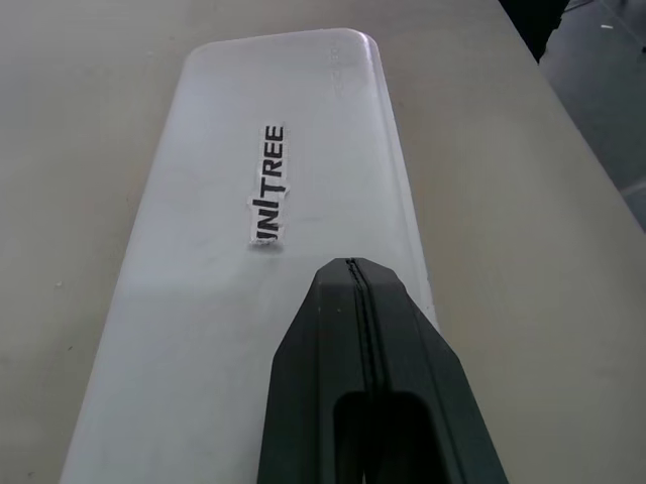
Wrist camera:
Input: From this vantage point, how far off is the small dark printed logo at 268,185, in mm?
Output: 122 mm
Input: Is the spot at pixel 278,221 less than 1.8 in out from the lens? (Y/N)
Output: N
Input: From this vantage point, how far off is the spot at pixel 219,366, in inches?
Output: 3.7 in
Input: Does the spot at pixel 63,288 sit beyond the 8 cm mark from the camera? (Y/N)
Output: Y
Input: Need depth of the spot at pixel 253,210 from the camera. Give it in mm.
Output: 118 mm
